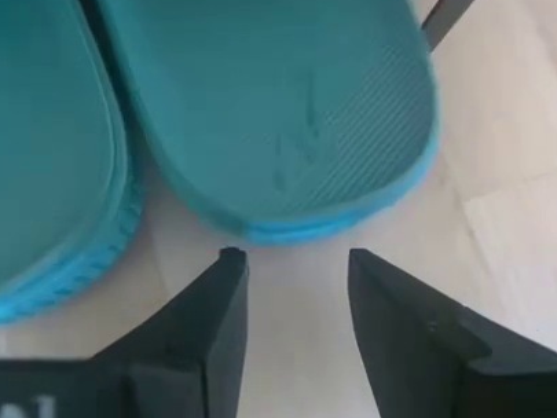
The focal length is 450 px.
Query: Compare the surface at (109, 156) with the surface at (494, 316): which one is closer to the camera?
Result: The surface at (109, 156)
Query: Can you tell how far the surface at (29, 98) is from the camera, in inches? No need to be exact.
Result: 4 inches
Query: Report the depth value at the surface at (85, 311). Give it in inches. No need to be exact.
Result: 5 inches
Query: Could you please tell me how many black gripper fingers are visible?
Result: Two
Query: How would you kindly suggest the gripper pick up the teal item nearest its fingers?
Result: Grip it gently by its rim
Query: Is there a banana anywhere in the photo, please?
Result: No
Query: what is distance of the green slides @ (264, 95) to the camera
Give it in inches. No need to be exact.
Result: 5 inches
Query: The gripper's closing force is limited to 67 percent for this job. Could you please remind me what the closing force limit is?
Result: The closing force is limited to 67 percent.
